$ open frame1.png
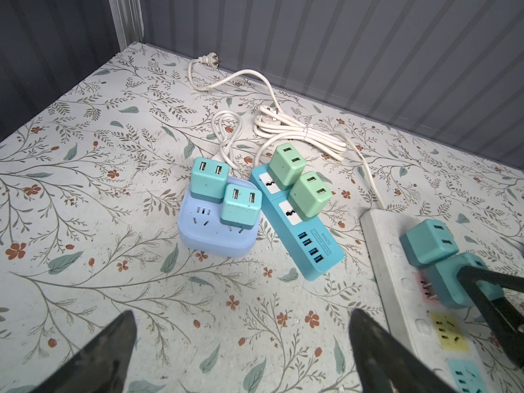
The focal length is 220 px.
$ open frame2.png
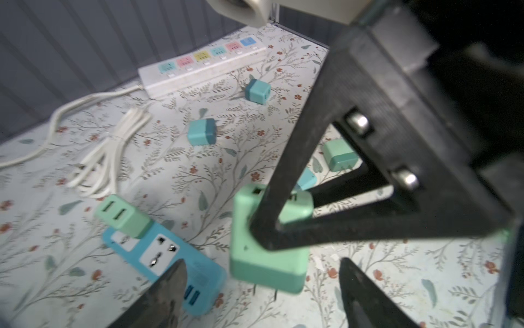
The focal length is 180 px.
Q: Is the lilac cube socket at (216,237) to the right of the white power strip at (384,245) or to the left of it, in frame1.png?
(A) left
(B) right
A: (A) left
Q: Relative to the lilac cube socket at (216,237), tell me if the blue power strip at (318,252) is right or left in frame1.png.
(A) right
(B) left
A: (A) right
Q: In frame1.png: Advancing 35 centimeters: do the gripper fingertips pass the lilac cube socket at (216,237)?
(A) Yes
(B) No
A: (A) Yes
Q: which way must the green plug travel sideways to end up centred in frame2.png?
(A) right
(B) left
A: (A) right
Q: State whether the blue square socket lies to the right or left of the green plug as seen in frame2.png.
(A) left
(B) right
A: (B) right
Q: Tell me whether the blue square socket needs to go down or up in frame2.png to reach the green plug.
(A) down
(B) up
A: (A) down
